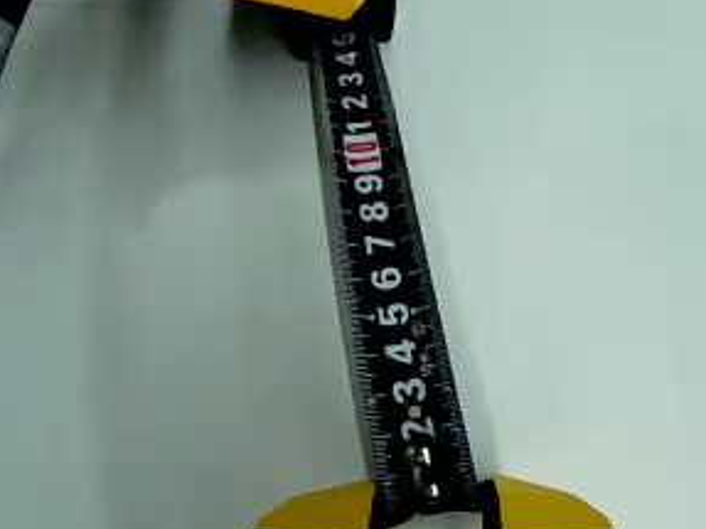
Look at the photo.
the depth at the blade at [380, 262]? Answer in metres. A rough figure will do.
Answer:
0.13
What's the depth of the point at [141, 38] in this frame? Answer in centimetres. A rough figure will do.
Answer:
20
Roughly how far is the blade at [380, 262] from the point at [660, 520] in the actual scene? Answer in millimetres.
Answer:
104
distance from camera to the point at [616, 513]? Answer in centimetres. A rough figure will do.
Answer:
11
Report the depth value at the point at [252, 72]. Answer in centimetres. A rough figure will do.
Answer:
18
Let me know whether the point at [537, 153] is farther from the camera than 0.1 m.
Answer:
Yes.
